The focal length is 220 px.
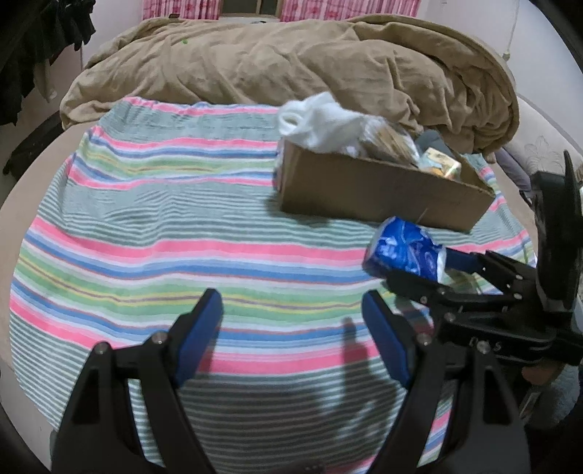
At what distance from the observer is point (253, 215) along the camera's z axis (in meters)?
0.177

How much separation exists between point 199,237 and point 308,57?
376 millimetres

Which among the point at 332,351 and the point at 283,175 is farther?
the point at 283,175

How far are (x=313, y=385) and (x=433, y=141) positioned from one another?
0.975 feet

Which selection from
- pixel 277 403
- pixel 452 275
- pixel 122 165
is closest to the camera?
pixel 277 403

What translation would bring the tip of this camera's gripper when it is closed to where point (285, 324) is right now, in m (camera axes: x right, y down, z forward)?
(-0.003, 0.020, 0.002)

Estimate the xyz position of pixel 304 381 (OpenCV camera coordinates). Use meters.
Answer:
(0.008, 0.085, 0.112)

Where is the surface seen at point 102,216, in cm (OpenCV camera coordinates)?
(-17.9, -1.9, 15.7)

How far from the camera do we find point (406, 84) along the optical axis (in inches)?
12.88

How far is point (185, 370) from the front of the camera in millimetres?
67

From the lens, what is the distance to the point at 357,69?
307mm

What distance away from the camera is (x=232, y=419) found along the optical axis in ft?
0.292

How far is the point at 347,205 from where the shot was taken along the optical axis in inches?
7.38

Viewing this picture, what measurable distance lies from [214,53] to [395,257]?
469mm

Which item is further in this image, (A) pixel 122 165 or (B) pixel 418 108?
(B) pixel 418 108

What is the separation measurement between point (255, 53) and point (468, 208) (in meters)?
0.445

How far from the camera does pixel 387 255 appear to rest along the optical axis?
0.157 meters

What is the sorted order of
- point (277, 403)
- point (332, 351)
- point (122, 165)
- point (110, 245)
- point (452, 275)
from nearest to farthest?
point (277, 403) → point (332, 351) → point (110, 245) → point (452, 275) → point (122, 165)

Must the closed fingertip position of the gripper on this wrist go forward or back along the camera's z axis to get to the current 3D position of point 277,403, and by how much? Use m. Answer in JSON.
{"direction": "back", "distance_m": 0.030}

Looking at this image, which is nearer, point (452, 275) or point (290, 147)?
point (290, 147)

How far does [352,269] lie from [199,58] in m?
0.452

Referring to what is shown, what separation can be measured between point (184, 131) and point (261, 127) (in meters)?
0.110

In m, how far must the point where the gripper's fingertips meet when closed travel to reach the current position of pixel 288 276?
0.024

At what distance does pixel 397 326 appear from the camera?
0.268 feet

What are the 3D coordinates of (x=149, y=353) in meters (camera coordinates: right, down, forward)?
(-0.052, 0.043, 0.062)

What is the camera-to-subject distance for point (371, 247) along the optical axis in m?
0.172

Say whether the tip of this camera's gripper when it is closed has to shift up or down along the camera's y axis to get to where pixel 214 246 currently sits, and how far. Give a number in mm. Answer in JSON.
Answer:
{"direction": "up", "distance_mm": 28}
